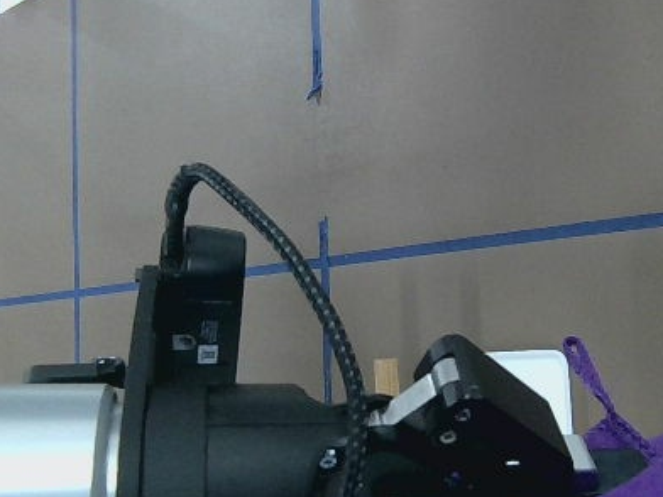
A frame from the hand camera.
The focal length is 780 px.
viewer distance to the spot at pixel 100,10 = 99.1 cm
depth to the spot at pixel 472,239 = 62.0 cm
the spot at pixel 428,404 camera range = 22.6 cm
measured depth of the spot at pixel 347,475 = 20.6 cm
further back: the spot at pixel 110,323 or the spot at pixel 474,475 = The spot at pixel 110,323
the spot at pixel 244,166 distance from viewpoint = 80.4 cm
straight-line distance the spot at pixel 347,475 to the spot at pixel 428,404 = 3.5 cm
